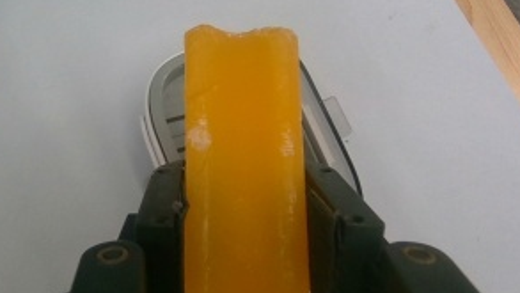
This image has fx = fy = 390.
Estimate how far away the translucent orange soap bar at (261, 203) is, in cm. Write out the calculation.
Physical size ≈ 2.6 cm
Edges: (188, 207), (304, 202)
Size in pixels = √((304 - 188)² + (207 - 202)²) = 116 px
Distance from the camera = focal length × physical size / size in pixels = 390 × 2.6 / 116 = 8.7 cm
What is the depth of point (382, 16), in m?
0.272
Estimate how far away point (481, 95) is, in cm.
26.6
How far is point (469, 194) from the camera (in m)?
0.249
